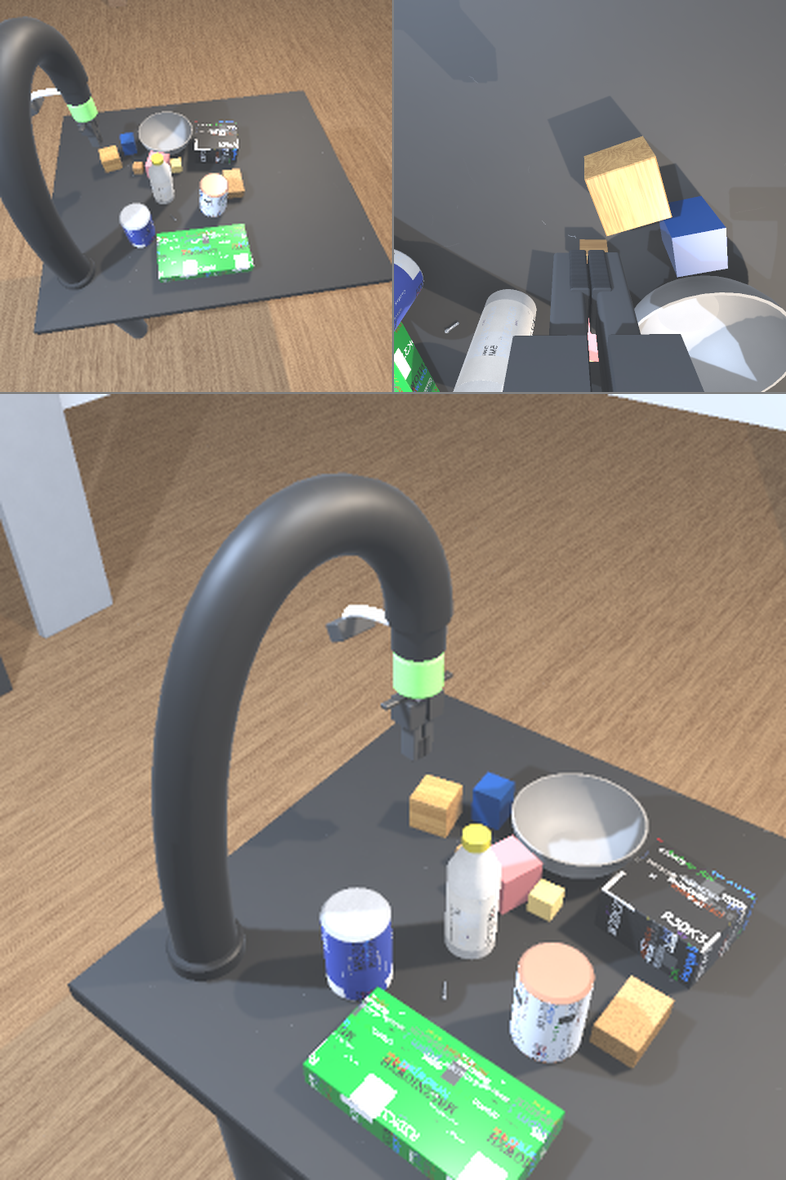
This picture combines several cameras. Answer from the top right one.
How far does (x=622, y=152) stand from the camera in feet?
0.802

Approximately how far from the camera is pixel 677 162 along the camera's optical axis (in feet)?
0.898

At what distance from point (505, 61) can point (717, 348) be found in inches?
14.65

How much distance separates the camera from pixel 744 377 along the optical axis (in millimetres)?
339

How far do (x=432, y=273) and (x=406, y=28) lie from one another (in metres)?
0.235

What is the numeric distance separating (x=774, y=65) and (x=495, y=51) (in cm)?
21.2

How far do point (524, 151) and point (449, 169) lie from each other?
71 millimetres

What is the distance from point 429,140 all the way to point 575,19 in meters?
0.156

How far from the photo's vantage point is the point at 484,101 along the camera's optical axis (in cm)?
24.5

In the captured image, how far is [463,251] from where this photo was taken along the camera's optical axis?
1.023 ft

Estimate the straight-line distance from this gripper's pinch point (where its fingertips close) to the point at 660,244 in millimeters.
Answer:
175

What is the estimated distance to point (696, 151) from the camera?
0.270 meters

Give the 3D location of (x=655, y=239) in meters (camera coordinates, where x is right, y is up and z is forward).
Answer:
(0.065, -0.043, 0.310)

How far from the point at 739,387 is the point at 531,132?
1.123 feet

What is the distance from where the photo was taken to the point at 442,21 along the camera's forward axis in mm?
219

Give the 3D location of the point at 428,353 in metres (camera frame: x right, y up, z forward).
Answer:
(-0.207, -0.201, 0.382)

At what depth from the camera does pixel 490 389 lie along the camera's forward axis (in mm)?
240

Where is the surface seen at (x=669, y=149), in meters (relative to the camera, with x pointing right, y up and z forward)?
(0.067, 0.040, 0.268)

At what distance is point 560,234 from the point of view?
30.5cm
